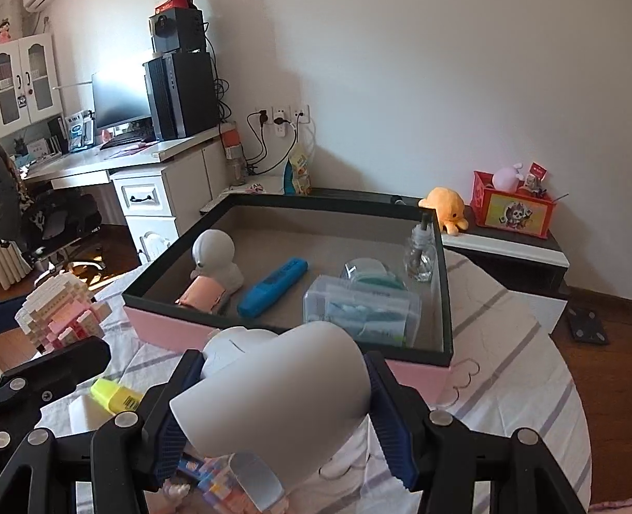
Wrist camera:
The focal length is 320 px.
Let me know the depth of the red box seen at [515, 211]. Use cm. around 106.0 cm
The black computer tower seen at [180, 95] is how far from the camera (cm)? around 107.0 cm
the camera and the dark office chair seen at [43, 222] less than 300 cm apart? yes
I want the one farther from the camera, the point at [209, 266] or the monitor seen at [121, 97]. the monitor seen at [121, 97]
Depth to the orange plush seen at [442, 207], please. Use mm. around 1074 mm
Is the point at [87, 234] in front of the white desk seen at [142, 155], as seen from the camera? no
